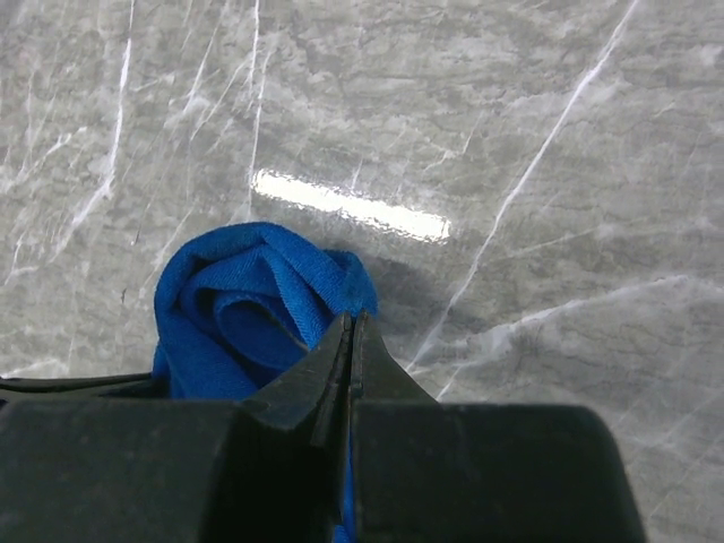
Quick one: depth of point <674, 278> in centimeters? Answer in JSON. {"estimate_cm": 18.3}
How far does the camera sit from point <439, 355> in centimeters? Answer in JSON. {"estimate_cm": 21.7}
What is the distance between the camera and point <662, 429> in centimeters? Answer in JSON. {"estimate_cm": 18.5}
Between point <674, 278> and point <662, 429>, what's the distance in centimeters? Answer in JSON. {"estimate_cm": 6.3}
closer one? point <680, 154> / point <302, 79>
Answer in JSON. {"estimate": "point <680, 154>"}
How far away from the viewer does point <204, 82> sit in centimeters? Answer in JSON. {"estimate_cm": 26.4}
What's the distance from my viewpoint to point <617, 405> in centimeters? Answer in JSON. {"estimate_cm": 19.1}
